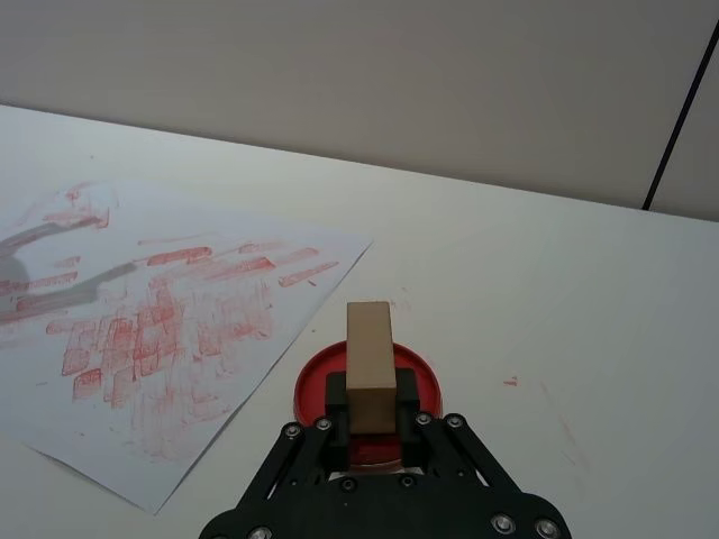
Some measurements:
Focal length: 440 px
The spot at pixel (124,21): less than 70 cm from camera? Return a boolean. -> true
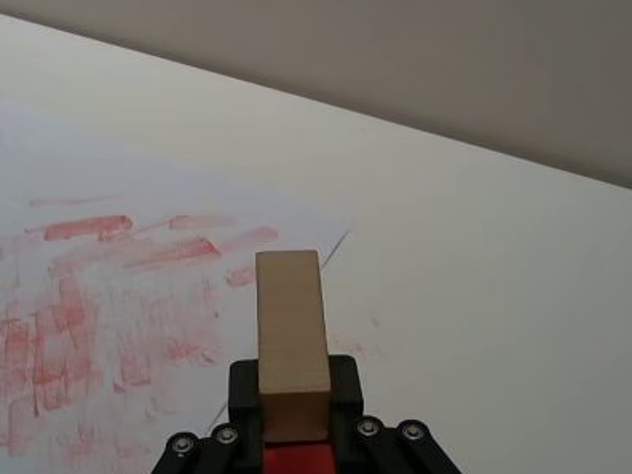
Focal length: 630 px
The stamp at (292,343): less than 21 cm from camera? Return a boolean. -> true
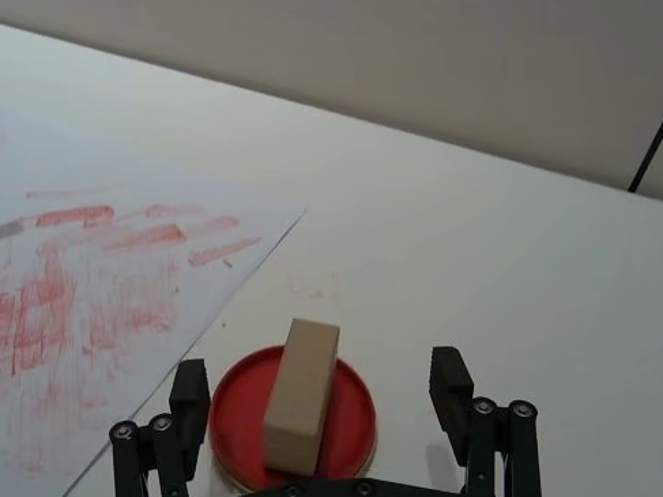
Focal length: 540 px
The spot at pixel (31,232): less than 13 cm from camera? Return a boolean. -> false
